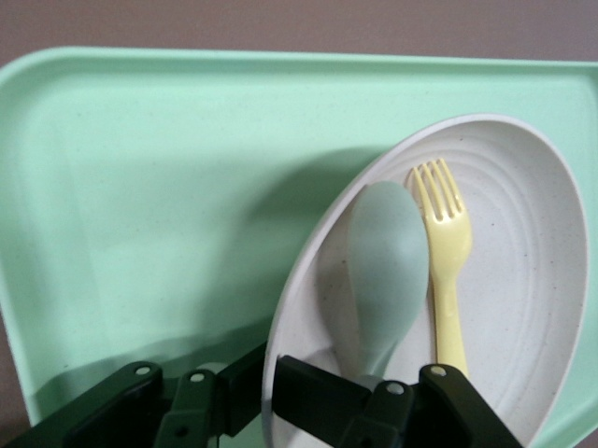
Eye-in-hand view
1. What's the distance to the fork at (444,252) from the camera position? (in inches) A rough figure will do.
It's 6 in away.
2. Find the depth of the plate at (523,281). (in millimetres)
197 mm from the camera.
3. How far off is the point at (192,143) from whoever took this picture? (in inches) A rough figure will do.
5 in.
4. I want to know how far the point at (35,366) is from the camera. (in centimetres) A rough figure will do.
I'd estimate 11 cm.
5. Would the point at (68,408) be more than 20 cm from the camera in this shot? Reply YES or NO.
NO
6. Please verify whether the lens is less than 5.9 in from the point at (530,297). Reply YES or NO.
NO
